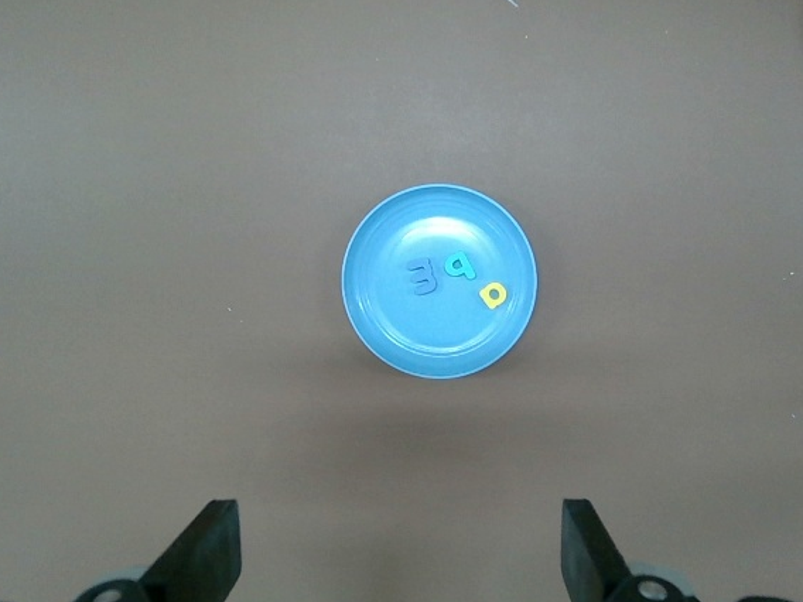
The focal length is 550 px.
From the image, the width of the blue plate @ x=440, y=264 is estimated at 19.6 centimetres.
